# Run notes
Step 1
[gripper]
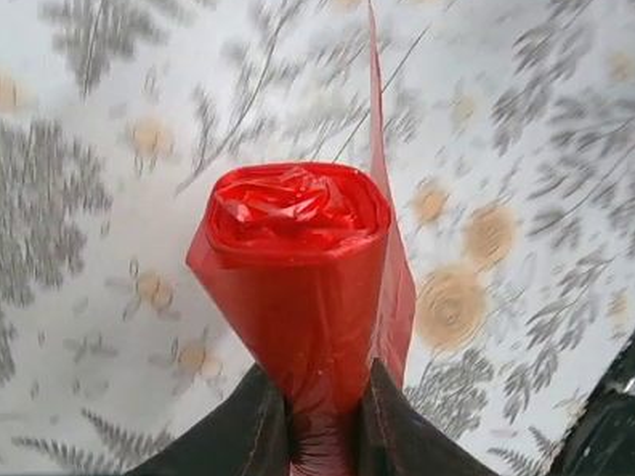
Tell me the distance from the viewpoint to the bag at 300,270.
The depth of the bag at 300,270 is 0.096 metres.

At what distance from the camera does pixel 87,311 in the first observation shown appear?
Relative to the camera, pixel 87,311 in the first observation shown sits at a depth of 0.256 metres.

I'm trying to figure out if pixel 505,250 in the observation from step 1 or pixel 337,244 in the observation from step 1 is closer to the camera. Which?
The nearer to the camera, of pixel 505,250 in the observation from step 1 and pixel 337,244 in the observation from step 1, is pixel 337,244 in the observation from step 1.

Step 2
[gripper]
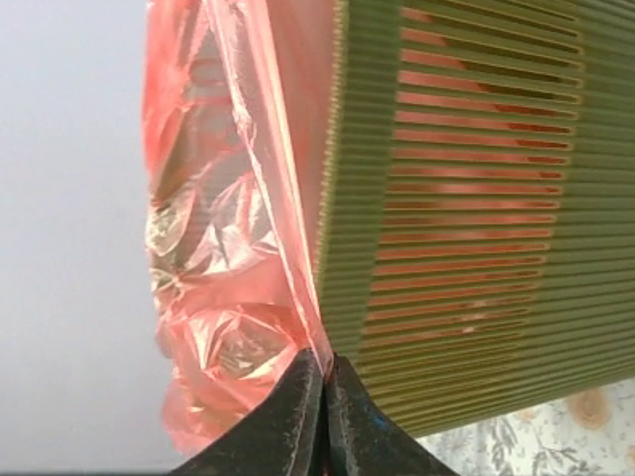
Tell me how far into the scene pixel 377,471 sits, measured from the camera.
The estimated depth of pixel 377,471 from the camera is 0.076 metres.

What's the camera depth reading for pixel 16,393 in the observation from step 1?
Seen from the camera, pixel 16,393 in the observation from step 1 lies at a depth of 0.248 metres.

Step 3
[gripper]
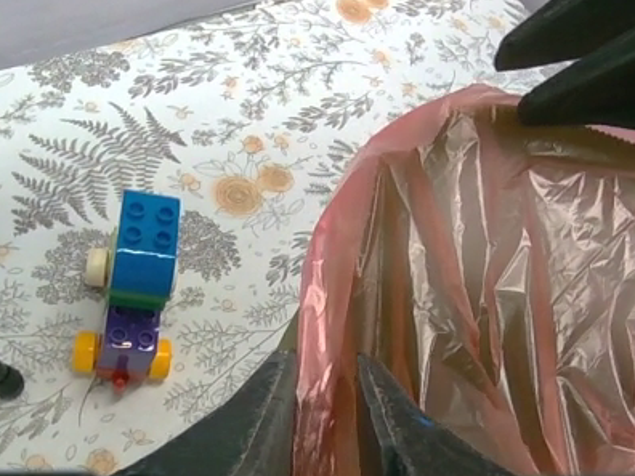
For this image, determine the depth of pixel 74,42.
The range from the camera to pixel 74,42 is 0.556 metres.

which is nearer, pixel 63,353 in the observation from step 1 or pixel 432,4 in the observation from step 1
Measured from the camera, the closer of pixel 63,353 in the observation from step 1 and pixel 432,4 in the observation from step 1 is pixel 63,353 in the observation from step 1.

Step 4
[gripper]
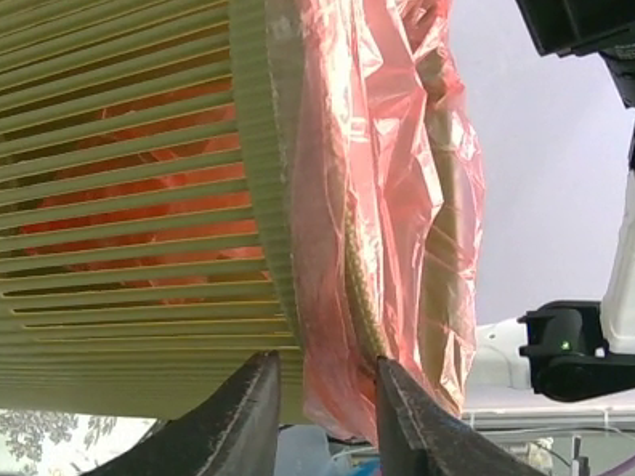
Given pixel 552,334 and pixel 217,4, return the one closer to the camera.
Comparing pixel 552,334 and pixel 217,4, the smaller distance from the camera belongs to pixel 217,4.

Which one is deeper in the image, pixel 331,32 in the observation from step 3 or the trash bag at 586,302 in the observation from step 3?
Measured from the camera, the farther of the trash bag at 586,302 in the observation from step 3 and pixel 331,32 in the observation from step 3 is pixel 331,32 in the observation from step 3.

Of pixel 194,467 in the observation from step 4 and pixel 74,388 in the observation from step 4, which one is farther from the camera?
In terms of distance to the camera, between pixel 74,388 in the observation from step 4 and pixel 194,467 in the observation from step 4 the larger belongs to pixel 74,388 in the observation from step 4.

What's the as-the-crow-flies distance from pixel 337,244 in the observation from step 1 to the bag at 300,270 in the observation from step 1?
The 3D distance between pixel 337,244 in the observation from step 1 and the bag at 300,270 in the observation from step 1 comes to 0.007 metres.

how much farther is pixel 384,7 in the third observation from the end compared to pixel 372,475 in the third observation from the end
The camera's distance to pixel 384,7 in the third observation from the end is greater than its distance to pixel 372,475 in the third observation from the end by 0.102 metres.

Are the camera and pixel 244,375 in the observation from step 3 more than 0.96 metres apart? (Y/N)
N

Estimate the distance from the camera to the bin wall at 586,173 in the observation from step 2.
By my estimate, the bin wall at 586,173 in the observation from step 2 is 0.234 metres from the camera.

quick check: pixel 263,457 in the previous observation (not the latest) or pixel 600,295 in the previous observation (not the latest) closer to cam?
For pixel 263,457 in the previous observation (not the latest) versus pixel 600,295 in the previous observation (not the latest), closer to the camera is pixel 263,457 in the previous observation (not the latest).

